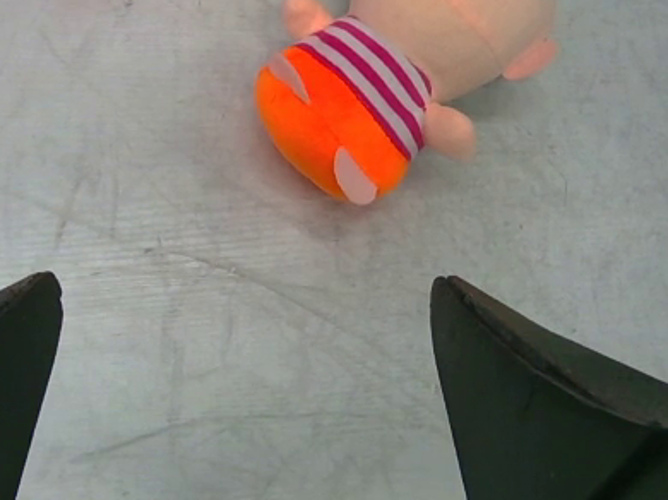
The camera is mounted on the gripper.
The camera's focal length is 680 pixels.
Q: Relative to the gripper, which way, left or right in the camera view, is the mid peach doll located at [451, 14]'s sideways misalignment?
A: right
Q: From the wrist camera's view, which side of the mid peach doll faces away from the gripper: left or right?
A: right
